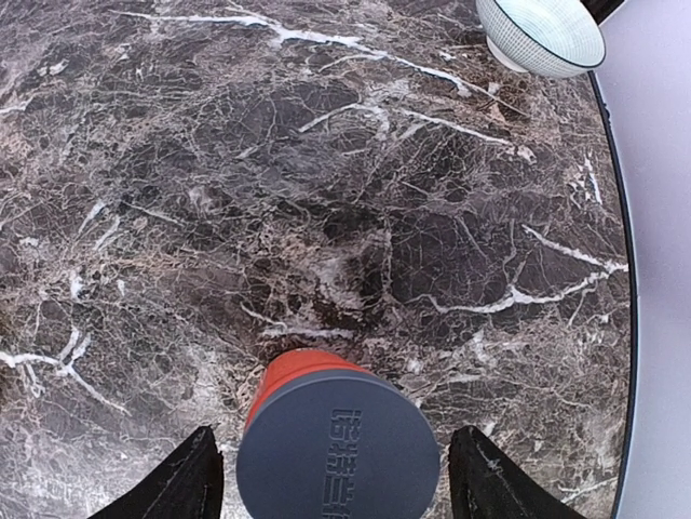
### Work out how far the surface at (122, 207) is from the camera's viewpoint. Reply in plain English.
The camera sees the surface at (122, 207) at a depth of 7.3 in.

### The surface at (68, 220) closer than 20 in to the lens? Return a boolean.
true

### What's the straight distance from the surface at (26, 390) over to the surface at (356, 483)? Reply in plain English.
The surface at (26, 390) and the surface at (356, 483) sit about 8.1 in from each other.

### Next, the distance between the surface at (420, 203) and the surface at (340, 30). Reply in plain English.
As the crow flies, the surface at (420, 203) to the surface at (340, 30) is 5.4 in.

